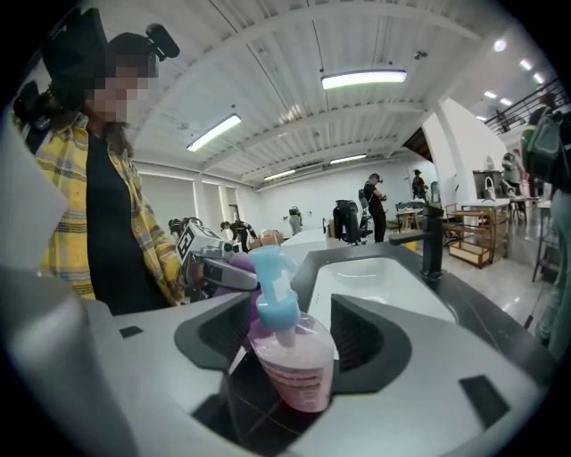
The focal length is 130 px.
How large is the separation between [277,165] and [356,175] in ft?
9.092

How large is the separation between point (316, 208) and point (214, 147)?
3.705 metres

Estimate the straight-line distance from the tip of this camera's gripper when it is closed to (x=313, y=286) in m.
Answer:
0.316

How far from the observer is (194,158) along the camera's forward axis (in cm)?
278.6

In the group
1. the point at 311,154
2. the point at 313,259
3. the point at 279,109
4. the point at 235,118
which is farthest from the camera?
the point at 311,154

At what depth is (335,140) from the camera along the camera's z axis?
10.903 feet

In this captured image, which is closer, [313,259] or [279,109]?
[313,259]

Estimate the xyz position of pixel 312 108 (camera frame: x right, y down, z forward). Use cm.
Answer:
(44.4, -225.2, 200.1)

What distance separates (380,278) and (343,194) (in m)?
4.595

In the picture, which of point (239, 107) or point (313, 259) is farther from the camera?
point (239, 107)

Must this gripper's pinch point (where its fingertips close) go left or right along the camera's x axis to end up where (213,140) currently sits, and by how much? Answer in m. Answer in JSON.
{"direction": "left", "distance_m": 1.615}

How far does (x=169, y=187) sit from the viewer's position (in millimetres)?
2797

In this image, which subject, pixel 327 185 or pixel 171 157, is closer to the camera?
pixel 171 157

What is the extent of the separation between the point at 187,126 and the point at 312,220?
14.684 ft

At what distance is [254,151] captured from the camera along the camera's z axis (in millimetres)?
3283

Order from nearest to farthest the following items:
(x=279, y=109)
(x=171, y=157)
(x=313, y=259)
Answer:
1. (x=313, y=259)
2. (x=279, y=109)
3. (x=171, y=157)

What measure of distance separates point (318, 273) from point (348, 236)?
86.81 inches

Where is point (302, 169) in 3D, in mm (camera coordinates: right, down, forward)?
(503, -2157, 4599)

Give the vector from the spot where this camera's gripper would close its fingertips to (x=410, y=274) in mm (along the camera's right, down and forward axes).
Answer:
(359, 78, 193)

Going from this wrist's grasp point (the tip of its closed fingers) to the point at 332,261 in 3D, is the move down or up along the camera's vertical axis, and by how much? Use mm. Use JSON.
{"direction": "down", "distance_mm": 87}

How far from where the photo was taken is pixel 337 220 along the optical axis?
2704mm

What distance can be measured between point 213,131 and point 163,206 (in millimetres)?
2435

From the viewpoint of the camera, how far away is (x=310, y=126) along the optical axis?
7.673 ft

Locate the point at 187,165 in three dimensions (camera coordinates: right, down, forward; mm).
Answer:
(-2648, -1666, 2856)

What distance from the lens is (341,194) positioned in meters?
4.550

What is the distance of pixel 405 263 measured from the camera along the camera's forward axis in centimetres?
36.5

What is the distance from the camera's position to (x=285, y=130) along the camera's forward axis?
8.036 feet
